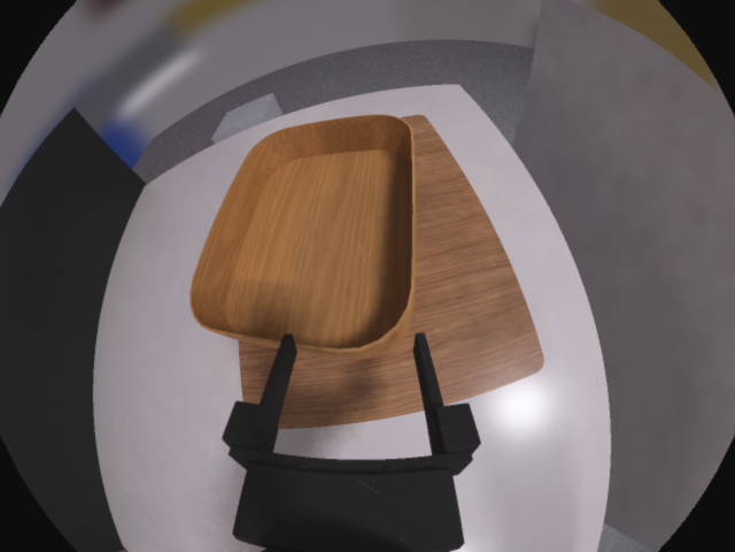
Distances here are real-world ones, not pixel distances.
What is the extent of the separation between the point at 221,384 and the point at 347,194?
293 millimetres

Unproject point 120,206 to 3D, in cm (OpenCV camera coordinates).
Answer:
(-69.8, -19.6, 43.3)

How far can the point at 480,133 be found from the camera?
0.338m

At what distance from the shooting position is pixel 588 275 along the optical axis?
0.390 meters

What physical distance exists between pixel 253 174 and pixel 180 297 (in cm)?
22.1

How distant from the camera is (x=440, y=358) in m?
0.223

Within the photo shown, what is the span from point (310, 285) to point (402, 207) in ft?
0.473

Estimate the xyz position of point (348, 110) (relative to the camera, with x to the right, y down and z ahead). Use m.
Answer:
(-0.038, -0.328, 0.421)

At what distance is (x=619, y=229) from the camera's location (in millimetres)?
277

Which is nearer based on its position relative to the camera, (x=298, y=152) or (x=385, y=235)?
(x=385, y=235)

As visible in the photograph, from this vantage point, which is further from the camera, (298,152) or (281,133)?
(298,152)

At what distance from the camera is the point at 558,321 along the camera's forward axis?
0.692 feet

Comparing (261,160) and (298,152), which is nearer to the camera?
(261,160)

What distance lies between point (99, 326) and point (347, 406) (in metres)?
0.641

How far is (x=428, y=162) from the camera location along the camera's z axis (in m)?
0.324

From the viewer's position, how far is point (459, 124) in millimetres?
354

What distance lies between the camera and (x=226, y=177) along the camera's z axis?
405 millimetres
